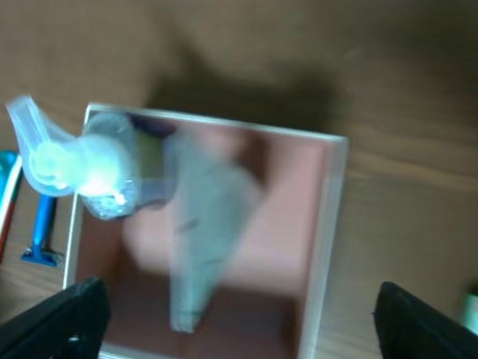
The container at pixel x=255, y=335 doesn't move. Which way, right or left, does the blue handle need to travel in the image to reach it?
Right
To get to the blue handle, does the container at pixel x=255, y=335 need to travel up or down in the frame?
Up
